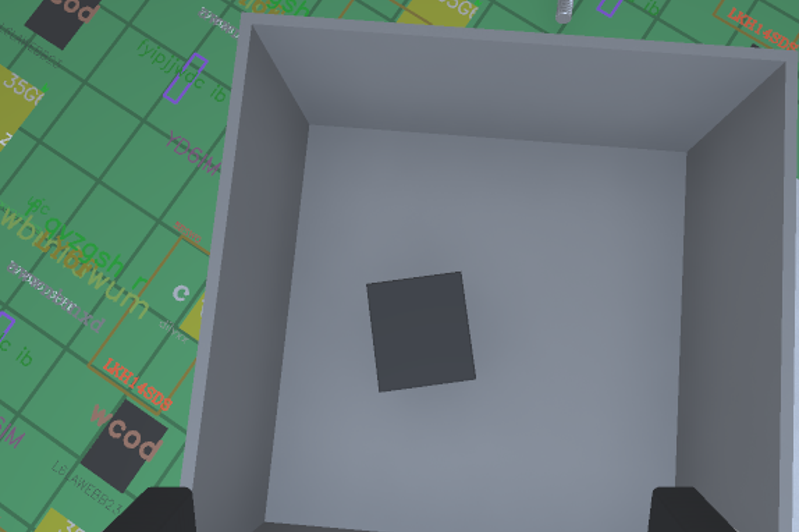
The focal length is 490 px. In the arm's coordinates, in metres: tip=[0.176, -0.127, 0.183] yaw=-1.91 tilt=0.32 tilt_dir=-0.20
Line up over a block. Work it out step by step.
Block: at (421, 332)
Going straight down, the gripper lands at: (438, 440)
Offset right in the picture ≈ -0.006 m
Offset up in the picture ≈ 0.048 m
Picture right, in the arm's axes = (cos(yaw), sin(yaw)) = (cos(-1.91), sin(-1.91)) = (-0.333, -0.943)
Picture up, in the arm's axes = (-sin(yaw), cos(yaw)) = (0.943, -0.333)
Move = offset right · picture right + offset up · picture up = -0.006 · (-0.333, -0.943) + 0.048 · (0.943, -0.333) = (0.047, -0.010) m
Target = tip + move = (0.176, -0.127) + (0.047, -0.010) = (0.223, -0.137) m
Distance to move = √(0.047² + (-0.010)²) = 0.048 m
Lined up to begin with (within 0.02 m)? 0.048 ≥ 0.02, so no
